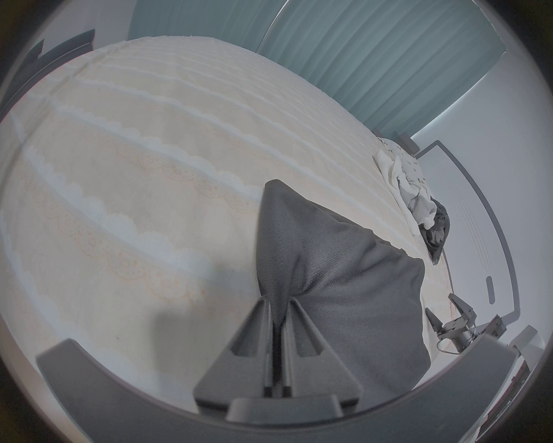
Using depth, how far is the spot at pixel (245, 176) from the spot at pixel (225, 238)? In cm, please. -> 6.5 centimetres
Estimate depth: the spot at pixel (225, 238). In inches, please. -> 4.1 inches
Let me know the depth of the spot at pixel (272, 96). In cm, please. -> 27.5 centimetres
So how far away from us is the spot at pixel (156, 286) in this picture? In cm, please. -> 6.8 centimetres
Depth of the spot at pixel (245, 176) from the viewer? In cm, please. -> 13.8 centimetres
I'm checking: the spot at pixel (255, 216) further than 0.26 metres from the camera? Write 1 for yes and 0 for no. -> 0
